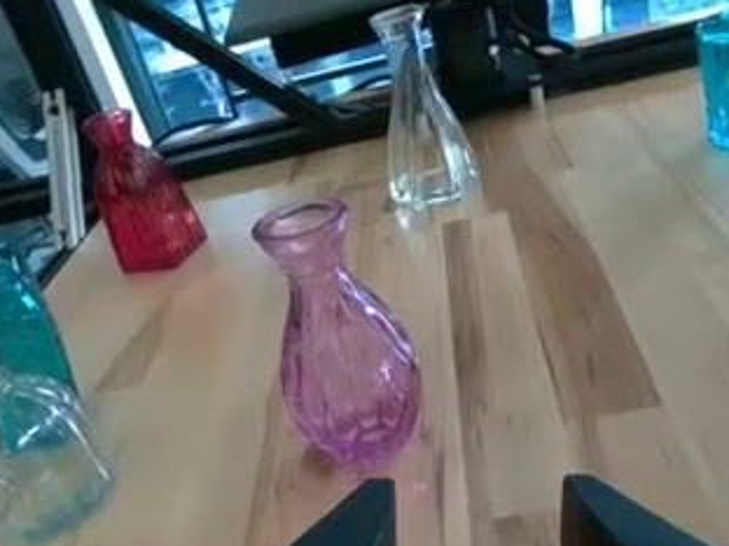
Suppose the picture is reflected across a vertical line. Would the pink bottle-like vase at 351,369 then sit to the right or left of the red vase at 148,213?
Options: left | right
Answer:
left
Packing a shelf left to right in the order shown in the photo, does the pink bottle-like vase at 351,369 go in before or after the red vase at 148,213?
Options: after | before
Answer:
after
